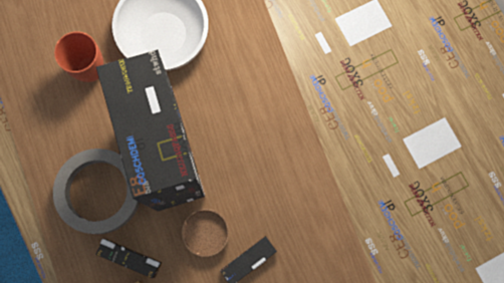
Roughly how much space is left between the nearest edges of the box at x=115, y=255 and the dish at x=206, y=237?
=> Roughly 0.04 metres.
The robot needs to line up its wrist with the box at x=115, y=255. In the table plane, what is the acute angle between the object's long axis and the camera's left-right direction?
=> Roughly 22 degrees.
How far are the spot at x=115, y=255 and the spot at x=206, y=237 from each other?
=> Roughly 0.11 metres.
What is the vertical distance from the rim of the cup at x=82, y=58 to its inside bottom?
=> Roughly 0.07 metres.
